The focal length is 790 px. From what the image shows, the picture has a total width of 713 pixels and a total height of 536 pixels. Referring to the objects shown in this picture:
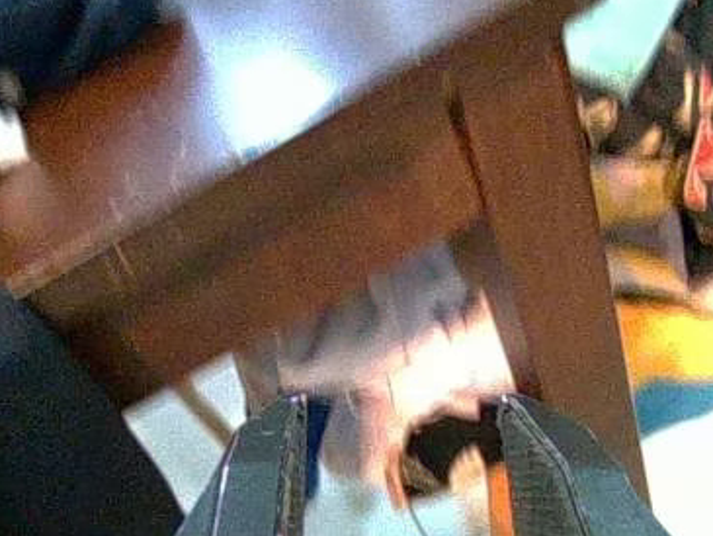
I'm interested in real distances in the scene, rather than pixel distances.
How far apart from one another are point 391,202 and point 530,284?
0.274 feet

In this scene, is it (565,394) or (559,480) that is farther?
(565,394)

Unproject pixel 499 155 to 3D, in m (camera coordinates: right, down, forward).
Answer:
(0.053, -0.042, 0.308)

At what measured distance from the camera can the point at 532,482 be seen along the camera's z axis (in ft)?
0.31

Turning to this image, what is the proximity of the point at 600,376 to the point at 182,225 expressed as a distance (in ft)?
0.80

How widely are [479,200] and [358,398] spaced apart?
22.4 centimetres

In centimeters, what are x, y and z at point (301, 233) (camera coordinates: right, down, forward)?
(-2.1, -1.2, 29.9)

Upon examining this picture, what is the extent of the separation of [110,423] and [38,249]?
65 millimetres

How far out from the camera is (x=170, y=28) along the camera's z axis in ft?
1.30

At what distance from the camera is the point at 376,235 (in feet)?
1.04

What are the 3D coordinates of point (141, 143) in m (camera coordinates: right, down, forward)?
(-0.082, -0.047, 0.309)

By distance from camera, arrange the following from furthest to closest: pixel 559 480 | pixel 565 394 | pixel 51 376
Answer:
pixel 565 394 > pixel 51 376 > pixel 559 480

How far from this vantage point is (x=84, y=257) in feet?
0.86

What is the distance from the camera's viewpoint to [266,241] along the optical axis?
29.3 centimetres

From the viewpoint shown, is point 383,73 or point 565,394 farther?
point 565,394

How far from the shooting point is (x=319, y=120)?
0.27 metres

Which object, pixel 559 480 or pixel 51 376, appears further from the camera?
pixel 51 376

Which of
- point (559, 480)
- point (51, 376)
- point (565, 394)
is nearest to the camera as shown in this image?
point (559, 480)

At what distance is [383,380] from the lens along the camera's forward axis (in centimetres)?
50.7

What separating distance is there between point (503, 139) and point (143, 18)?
0.650 feet

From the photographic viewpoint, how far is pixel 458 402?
0.52 m

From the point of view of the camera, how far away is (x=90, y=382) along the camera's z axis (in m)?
0.27

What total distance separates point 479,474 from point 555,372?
0.535 ft
